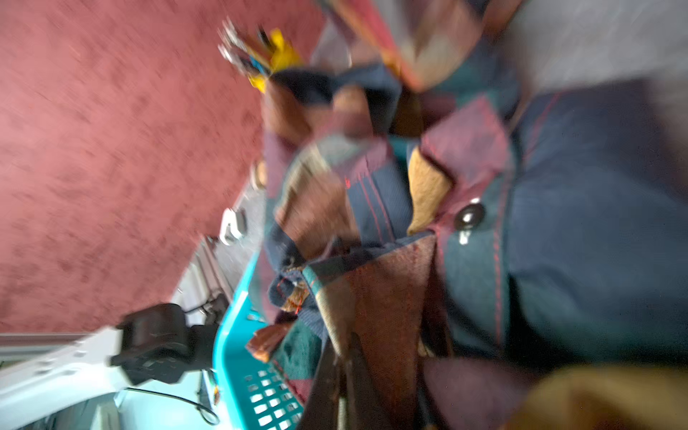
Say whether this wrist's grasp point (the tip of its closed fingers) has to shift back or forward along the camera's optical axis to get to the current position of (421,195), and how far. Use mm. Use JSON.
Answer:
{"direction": "forward", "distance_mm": 37}

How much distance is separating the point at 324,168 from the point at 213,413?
44.5 cm

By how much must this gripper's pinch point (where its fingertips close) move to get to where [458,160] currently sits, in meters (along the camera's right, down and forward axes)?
(0.061, -0.075, 0.029)

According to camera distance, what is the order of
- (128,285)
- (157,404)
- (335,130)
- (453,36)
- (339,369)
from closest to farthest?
(339,369) < (335,130) < (453,36) < (157,404) < (128,285)

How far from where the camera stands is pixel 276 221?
14.8 centimetres

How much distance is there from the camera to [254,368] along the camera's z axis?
25.0 centimetres

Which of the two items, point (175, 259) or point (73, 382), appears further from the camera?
point (175, 259)

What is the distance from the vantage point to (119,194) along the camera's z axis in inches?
19.91

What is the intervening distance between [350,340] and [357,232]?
0.232ft

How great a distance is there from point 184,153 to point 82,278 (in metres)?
0.327

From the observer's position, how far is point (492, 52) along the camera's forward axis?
20.4cm

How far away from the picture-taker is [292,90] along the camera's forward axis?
198 millimetres

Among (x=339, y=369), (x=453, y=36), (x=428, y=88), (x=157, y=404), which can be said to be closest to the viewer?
(x=339, y=369)

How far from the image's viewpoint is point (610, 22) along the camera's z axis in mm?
212

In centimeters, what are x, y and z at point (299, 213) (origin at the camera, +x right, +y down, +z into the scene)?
(-2.4, 0.1, 14.7)

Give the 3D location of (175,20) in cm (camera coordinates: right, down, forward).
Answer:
(-31.8, -34.3, 46.6)

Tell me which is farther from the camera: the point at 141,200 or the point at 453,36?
the point at 141,200

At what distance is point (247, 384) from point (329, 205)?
0.656ft

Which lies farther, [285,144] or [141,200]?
[141,200]

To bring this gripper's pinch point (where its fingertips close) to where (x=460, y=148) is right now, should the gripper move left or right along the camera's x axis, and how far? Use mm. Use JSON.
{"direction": "right", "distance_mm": 61}

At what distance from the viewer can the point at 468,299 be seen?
0.338ft

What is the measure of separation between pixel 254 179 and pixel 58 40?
36.1 centimetres

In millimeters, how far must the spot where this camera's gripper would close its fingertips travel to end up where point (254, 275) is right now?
84

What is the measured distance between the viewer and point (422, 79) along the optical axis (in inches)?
8.51

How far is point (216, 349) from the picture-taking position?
259mm

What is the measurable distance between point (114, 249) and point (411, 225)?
2.219 feet

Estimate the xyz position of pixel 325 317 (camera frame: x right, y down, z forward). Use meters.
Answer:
(-0.005, 0.036, 0.087)
